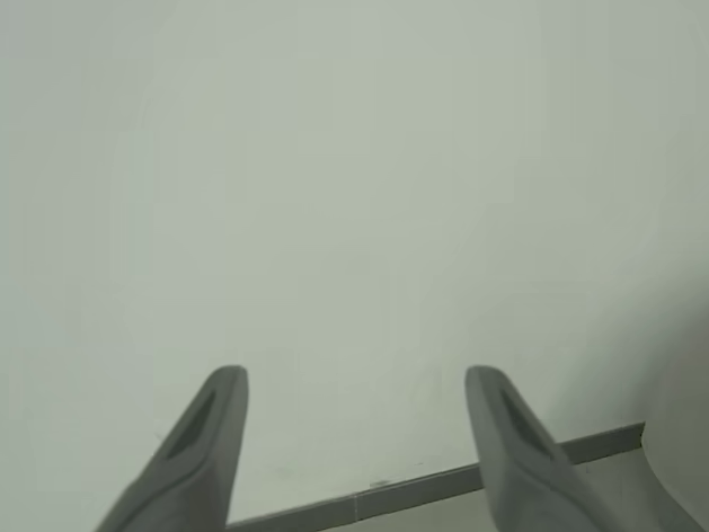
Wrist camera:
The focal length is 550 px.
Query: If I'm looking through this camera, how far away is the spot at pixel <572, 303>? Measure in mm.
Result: I'd estimate 568 mm.
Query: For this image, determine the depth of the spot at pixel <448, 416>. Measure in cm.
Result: Its depth is about 60.1 cm.
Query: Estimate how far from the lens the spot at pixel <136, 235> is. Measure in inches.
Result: The camera is 17.0 in from the spot at pixel <136, 235>.
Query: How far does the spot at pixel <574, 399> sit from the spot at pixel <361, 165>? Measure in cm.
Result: I'd say 39.6 cm.
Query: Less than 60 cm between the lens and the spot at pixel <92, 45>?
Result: Yes.
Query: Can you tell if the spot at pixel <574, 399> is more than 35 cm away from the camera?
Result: Yes.
